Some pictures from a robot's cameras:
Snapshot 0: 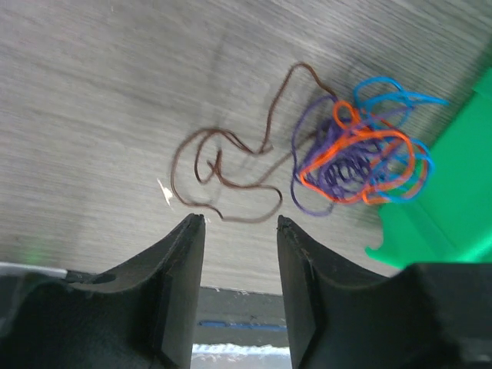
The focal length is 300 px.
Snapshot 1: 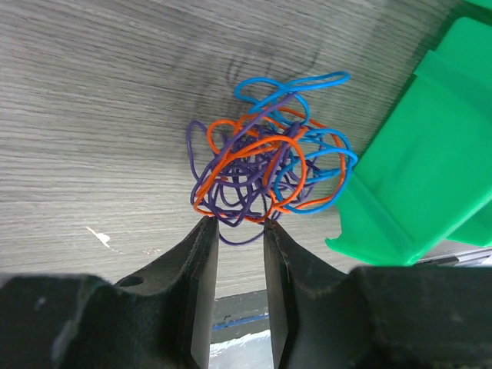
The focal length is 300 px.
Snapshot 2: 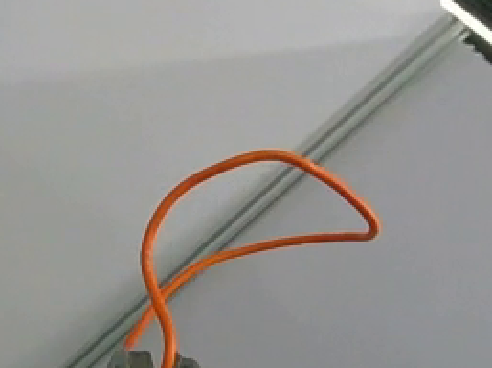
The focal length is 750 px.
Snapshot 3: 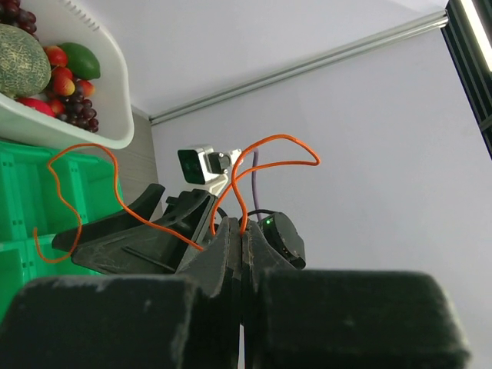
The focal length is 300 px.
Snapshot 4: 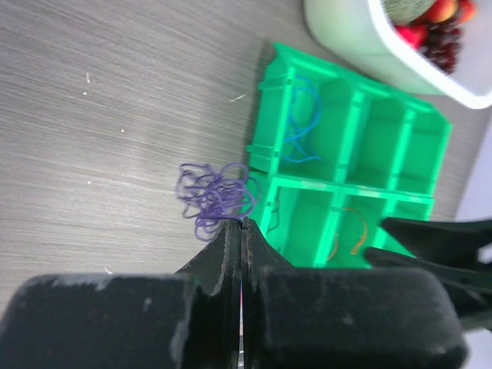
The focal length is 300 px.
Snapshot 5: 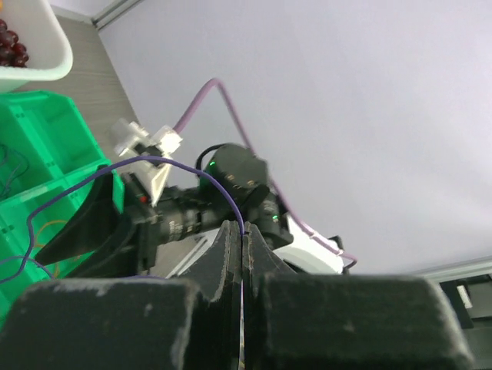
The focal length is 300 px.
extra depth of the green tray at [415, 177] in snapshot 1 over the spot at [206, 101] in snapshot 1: 3.3 cm.
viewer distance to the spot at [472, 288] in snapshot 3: 72.6 cm.
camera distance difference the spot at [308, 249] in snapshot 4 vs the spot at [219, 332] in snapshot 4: 40.8 cm.
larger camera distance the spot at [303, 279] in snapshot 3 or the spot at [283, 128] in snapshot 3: The spot at [283, 128] in snapshot 3.
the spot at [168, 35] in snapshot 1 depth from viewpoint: 12.0 cm.
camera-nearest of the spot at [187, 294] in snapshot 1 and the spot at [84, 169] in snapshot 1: The spot at [187, 294] in snapshot 1.
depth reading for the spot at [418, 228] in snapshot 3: 77.8 cm.
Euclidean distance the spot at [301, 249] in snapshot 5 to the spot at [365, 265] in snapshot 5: 53.9 cm.
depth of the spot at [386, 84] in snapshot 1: 18.7 cm.
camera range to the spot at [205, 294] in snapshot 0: 29.3 cm.
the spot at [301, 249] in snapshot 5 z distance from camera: 43.1 cm.
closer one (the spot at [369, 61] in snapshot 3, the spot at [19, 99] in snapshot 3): The spot at [19, 99] in snapshot 3.
